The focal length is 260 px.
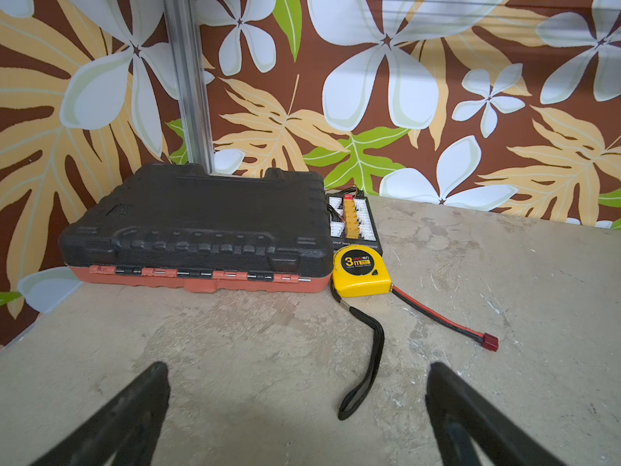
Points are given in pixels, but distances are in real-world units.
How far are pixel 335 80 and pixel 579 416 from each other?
0.46 meters

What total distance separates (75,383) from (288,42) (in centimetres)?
47.5

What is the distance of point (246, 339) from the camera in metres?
0.23

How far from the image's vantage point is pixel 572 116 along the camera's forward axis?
1.341 ft

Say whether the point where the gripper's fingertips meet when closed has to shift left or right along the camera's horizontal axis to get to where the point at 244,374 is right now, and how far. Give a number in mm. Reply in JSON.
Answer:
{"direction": "left", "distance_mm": 48}

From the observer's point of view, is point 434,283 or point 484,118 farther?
point 484,118

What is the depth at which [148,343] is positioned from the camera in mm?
220

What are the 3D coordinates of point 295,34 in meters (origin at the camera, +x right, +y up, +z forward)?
(-0.025, 0.293, 0.408)

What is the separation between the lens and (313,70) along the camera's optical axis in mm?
429

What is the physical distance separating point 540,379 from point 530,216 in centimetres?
31.7

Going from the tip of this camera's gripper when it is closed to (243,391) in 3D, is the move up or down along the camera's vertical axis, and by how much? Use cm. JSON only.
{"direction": "down", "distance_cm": 6.3}

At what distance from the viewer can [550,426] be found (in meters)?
0.20

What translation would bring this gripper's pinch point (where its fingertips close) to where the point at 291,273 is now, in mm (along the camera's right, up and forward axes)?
(-14, 13, 159)

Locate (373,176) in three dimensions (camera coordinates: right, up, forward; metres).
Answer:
(0.118, 0.101, 0.507)

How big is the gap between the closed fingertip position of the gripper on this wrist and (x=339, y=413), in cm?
12.1

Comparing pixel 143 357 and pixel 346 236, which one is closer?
pixel 143 357

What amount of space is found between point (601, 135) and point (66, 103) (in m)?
0.72

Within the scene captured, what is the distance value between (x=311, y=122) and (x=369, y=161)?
12.7 cm

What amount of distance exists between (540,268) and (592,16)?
310mm

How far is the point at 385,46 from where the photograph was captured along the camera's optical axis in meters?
0.40

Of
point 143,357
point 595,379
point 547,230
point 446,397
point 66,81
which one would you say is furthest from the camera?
point 547,230

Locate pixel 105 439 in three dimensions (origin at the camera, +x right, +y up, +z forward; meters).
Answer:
(-0.051, -0.048, 0.062)

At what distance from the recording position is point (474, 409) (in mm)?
74

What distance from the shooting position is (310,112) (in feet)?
1.52

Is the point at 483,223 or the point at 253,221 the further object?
the point at 483,223

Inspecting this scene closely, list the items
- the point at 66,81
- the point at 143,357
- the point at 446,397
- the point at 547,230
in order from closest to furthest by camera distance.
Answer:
the point at 446,397
the point at 143,357
the point at 66,81
the point at 547,230

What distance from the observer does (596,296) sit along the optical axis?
0.32 meters
